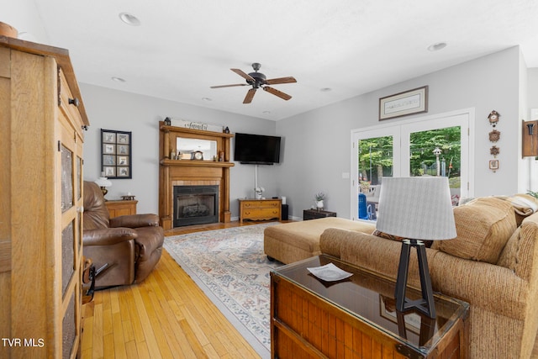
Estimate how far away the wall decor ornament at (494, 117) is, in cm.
314.6
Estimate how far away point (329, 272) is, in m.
1.397
